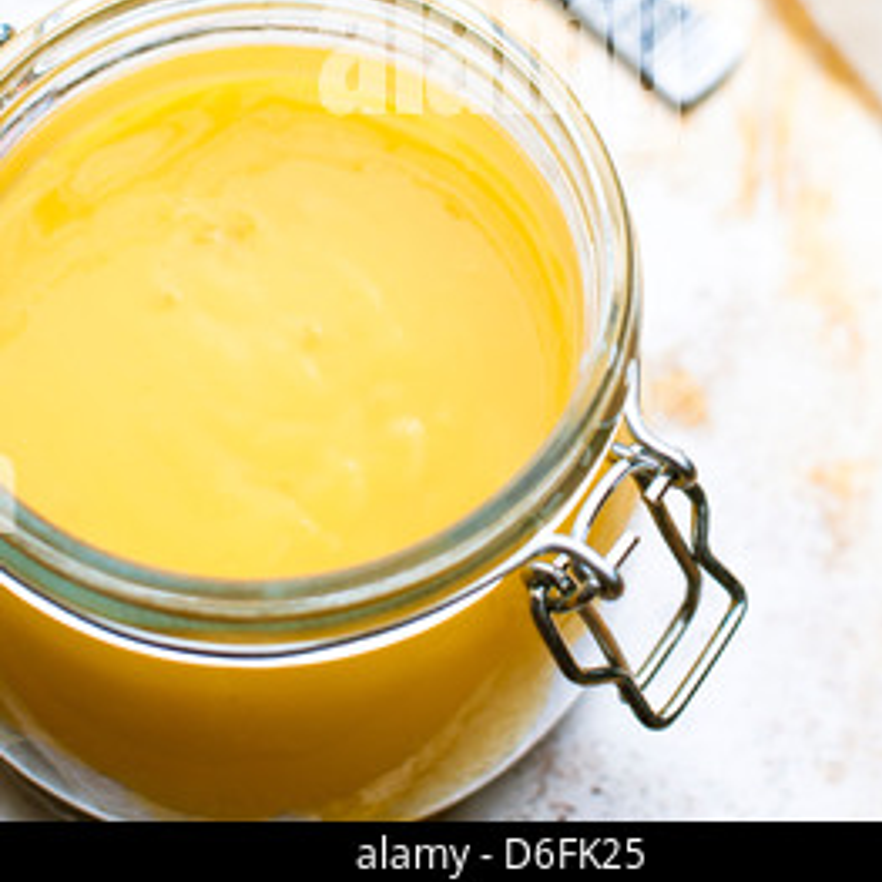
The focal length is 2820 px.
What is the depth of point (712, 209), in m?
0.43
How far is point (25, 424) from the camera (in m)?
0.34
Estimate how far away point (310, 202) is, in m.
0.36
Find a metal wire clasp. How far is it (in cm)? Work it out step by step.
Position in the image: (605, 581)
Edge pixels: (635, 370), (642, 722)
Span in pixels = sqrt((642 - 635)^2 + (722 - 370)^2) = 352 px
Physical span: about 4.2 cm
Distance = focal length * physical span / span in pixels = 2820 * 4.2 / 352 = 33.6 cm
